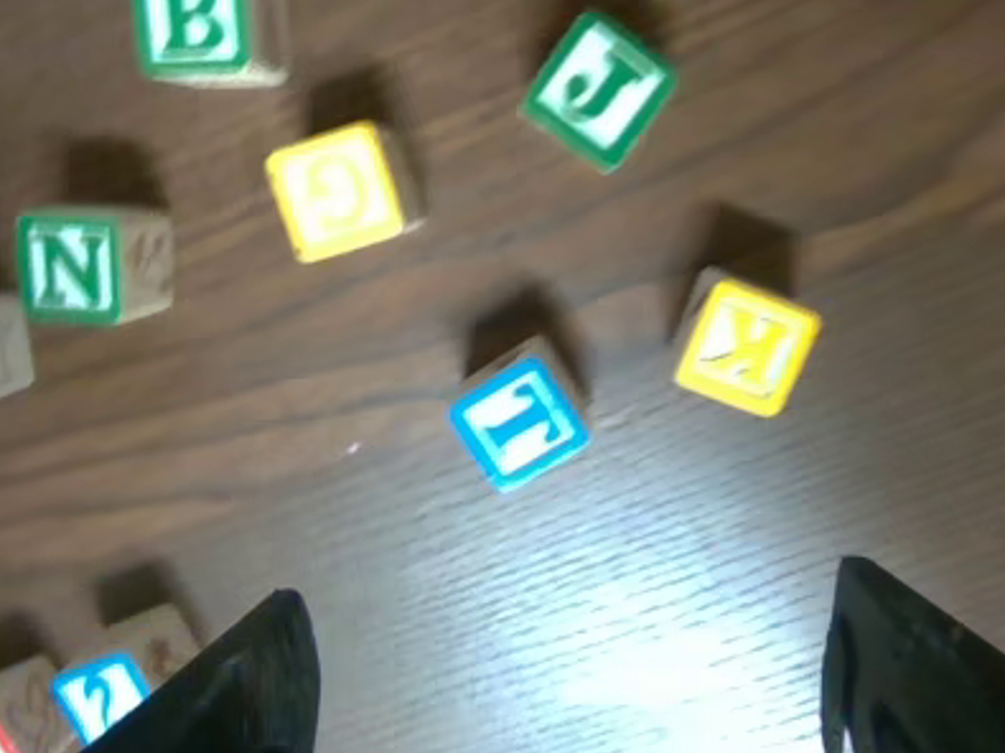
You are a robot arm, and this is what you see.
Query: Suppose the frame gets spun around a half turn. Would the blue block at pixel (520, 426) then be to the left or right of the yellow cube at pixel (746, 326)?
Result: right
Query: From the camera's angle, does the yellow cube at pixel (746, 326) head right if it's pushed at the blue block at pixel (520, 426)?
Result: no
